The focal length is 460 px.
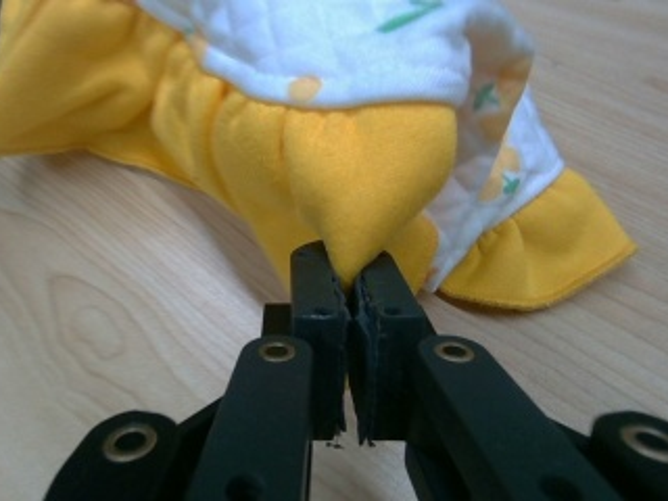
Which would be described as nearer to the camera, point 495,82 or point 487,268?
point 495,82

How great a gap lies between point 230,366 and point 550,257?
104 mm

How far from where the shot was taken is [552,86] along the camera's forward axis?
20.0cm

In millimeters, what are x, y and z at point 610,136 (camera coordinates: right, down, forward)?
(106, -44, 182)

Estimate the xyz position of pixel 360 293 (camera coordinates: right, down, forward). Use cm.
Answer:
(0.5, 0.8, 8.7)

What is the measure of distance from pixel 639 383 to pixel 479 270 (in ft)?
0.169

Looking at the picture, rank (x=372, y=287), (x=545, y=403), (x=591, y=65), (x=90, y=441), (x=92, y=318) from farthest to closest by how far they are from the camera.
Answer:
1. (x=591, y=65)
2. (x=92, y=318)
3. (x=545, y=403)
4. (x=372, y=287)
5. (x=90, y=441)

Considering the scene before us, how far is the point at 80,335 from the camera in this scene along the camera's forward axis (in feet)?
0.476

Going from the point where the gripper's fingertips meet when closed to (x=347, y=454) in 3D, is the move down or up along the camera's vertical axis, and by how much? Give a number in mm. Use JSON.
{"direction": "down", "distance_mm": 48}

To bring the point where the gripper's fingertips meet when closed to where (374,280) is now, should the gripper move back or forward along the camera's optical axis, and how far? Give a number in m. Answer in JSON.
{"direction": "back", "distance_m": 0.026}

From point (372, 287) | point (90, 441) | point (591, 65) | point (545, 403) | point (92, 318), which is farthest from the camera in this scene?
point (591, 65)

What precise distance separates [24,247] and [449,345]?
0.550 feet

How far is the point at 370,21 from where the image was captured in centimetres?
8.8

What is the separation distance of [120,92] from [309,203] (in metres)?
0.104

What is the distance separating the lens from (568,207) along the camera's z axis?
147mm

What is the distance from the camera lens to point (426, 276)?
4.92 inches

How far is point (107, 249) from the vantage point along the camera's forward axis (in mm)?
164

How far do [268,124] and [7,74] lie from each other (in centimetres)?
10.8

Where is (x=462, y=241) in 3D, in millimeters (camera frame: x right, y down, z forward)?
(35, -3, 128)

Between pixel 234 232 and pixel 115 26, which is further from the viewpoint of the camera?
pixel 234 232

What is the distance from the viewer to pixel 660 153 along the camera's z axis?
6.96 inches

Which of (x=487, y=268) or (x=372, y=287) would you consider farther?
(x=487, y=268)

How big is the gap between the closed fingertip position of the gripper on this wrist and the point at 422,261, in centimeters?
2.3

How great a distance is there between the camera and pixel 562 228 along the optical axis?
0.480 ft

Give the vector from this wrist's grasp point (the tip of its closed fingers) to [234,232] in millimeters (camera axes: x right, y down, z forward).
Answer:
(-36, -13, 52)

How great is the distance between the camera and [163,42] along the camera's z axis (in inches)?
5.05
